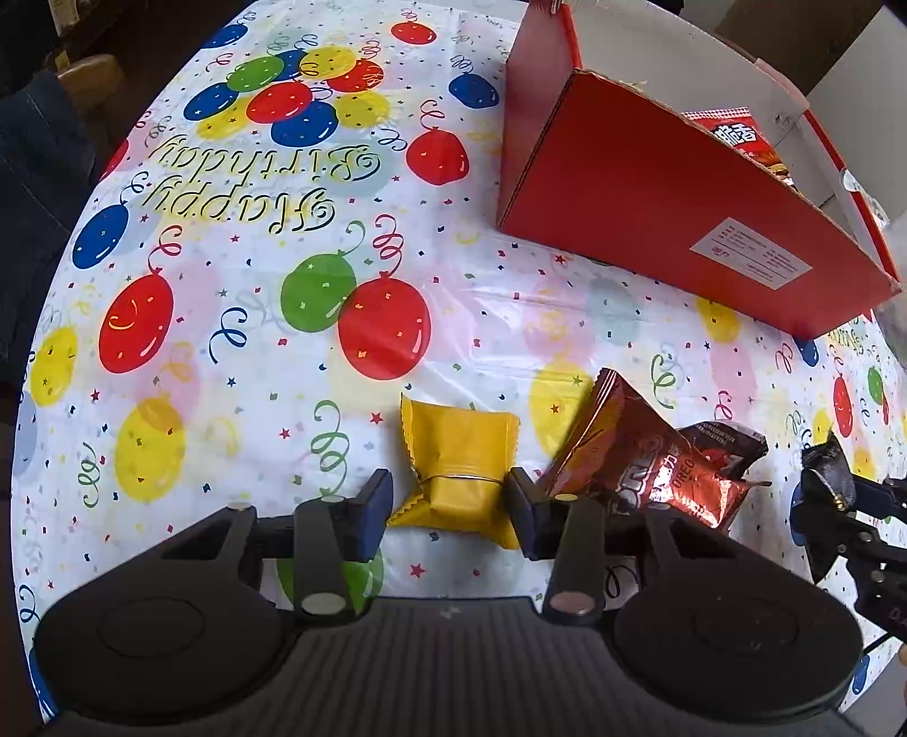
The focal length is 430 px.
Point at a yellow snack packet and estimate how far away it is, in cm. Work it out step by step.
Pixel: (461, 454)
Endpoints: (453, 530), (466, 410)
Size in pixels = √((466 - 453)² + (530 - 410)²) = 121 px
True size ≈ 4.5 cm
Distance from the camera = focal length · true size / size in pixels = 430 · 4.5 / 121 = 16.0 cm
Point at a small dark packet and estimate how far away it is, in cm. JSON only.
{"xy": [732, 446], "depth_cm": 16.3}
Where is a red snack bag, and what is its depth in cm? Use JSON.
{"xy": [622, 456], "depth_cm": 15.0}
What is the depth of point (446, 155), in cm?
23.2
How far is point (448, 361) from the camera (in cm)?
19.0
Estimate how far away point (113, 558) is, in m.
0.132
